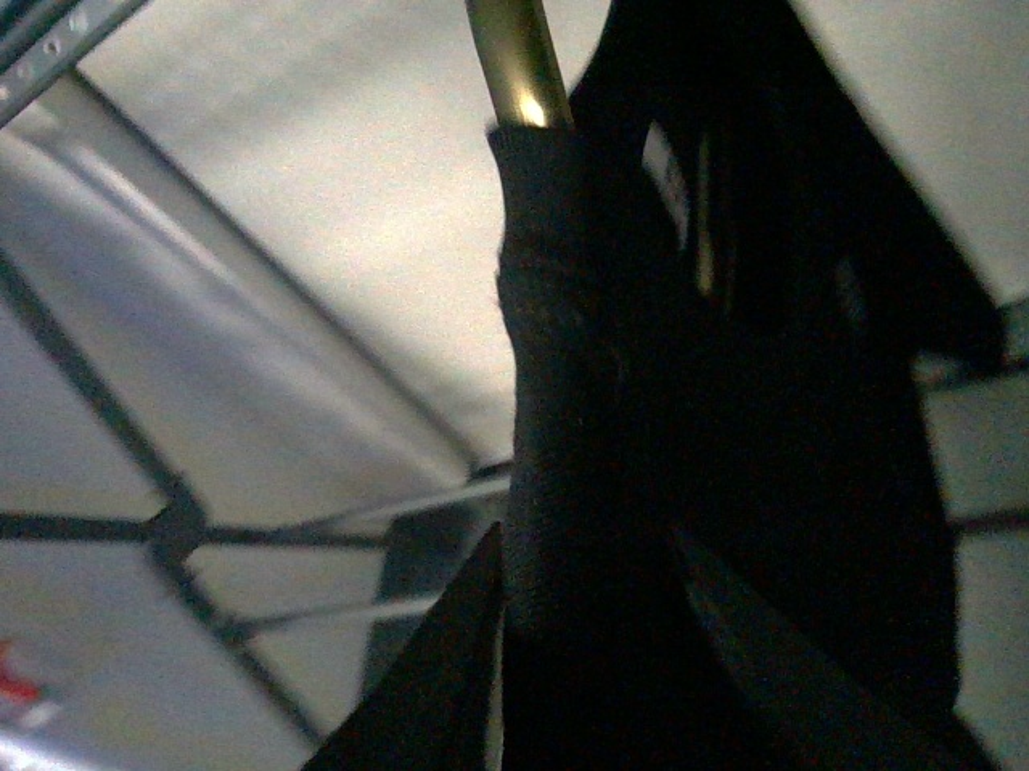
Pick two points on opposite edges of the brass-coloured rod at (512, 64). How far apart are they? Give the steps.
Physical span ≈ 1.1 cm
Endpoints: (483, 72), (553, 53)
Span in pixels = √((553 − 483)² + (72 − 53)²) = 73 px
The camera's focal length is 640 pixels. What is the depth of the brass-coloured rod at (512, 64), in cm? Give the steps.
Depth = focal length × physical span ÷ span in pixels = 640 × 1.1 ÷ 73 = 9.6 cm
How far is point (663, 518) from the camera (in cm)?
8.9
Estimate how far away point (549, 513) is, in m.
0.081
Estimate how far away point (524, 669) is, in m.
0.077
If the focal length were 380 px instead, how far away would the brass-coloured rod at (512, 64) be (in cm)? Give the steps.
Depth = focal length × physical span ÷ span in pixels = 380 × 1.1 ÷ 73 = 5.7 cm
